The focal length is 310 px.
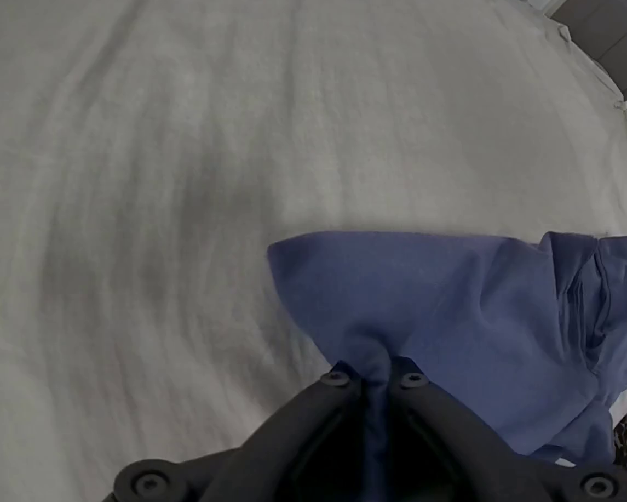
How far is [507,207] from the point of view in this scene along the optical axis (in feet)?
0.661

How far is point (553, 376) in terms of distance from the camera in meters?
0.149

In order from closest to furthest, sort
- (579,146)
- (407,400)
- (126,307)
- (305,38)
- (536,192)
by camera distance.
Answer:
(407,400)
(126,307)
(305,38)
(536,192)
(579,146)

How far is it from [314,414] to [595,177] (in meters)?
0.450

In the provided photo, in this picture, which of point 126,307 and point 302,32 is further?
point 302,32

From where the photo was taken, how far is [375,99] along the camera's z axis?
0.643 feet

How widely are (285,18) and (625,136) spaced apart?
745 mm

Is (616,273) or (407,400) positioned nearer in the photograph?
(407,400)

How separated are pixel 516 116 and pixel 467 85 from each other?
0.072 metres

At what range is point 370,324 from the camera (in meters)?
0.124

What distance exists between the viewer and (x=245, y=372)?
4.74 inches

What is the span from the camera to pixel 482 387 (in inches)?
5.46

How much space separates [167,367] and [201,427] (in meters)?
0.026

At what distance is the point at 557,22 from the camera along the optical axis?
2.128 ft

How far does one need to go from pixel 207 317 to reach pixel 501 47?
494mm

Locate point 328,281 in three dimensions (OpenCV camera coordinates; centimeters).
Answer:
(0.6, 1.2, 12.7)

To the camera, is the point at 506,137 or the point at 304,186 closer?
the point at 304,186

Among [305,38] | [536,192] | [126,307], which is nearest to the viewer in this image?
[126,307]

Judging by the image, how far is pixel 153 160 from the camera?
13.7 cm

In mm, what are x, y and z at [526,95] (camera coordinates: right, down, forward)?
(262, -196, 292)

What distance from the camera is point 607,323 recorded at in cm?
16.3

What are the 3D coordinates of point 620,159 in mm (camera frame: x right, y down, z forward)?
(549, -159, 350)

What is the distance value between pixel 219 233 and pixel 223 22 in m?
0.162
